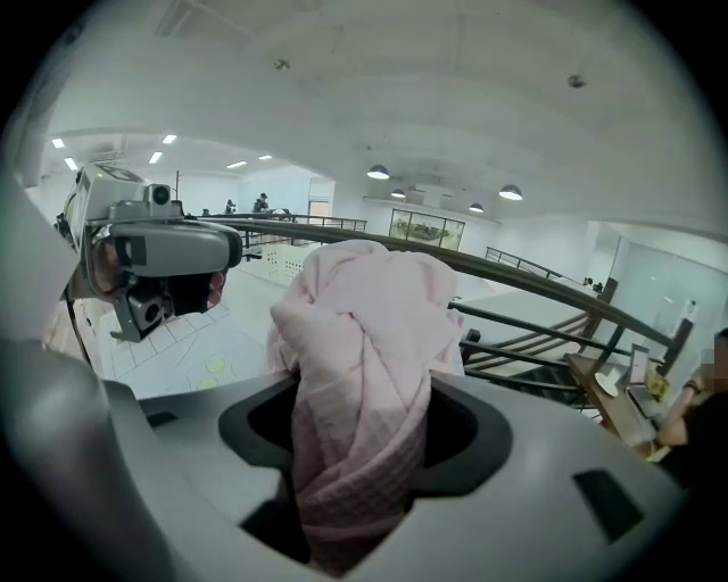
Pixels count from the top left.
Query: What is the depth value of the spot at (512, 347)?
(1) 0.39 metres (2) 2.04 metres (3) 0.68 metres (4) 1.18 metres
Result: 2
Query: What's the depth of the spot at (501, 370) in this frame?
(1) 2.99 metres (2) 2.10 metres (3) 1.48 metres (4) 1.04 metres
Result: 2
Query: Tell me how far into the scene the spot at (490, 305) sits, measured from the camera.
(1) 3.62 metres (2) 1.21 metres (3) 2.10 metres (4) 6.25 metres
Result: 3
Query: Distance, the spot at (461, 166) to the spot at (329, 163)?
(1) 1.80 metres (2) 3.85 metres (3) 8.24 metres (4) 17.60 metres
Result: 2
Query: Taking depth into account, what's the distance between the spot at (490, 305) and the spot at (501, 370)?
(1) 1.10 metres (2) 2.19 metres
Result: 1
